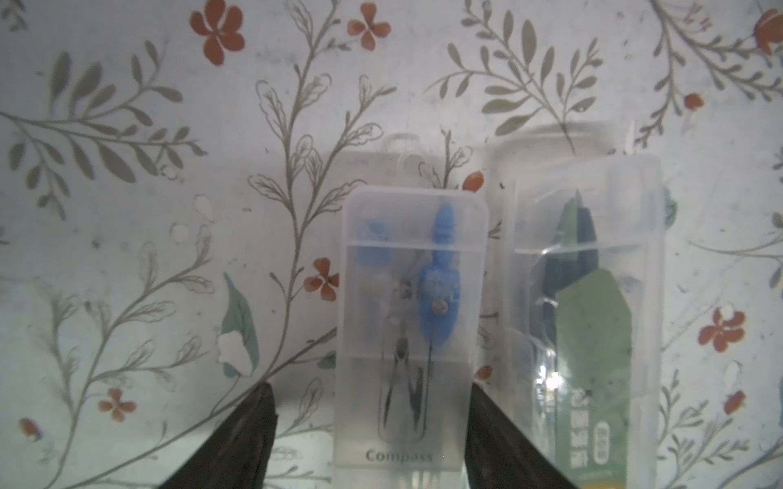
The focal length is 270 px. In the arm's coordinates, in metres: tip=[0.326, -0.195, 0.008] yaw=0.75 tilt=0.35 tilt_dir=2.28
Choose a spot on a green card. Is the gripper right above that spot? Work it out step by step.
Green card: at (596, 440)
Going straight down, the gripper lands at: (373, 393)
Error right in the picture ≈ 0.070 m
Error up in the picture ≈ -0.008 m
Picture right, in the arm's axes = (cos(yaw), sin(yaw)) = (cos(0.75), sin(0.75)) = (0.732, 0.682)
Picture up, in the arm's axes = (-sin(yaw), cos(yaw)) = (-0.682, 0.732)
Move = error right × picture right + error up × picture up = 0.070 × (0.732, 0.682) + (-0.008) × (-0.682, 0.732) = (0.057, 0.042) m
New position = tip + move = (0.326, -0.195) + (0.057, 0.042) = (0.383, -0.153) m
Distance to move = √(0.057² + 0.042²) = 0.071 m
Lined up (within 0.02 m)? 0.071 ≥ 0.02, so no
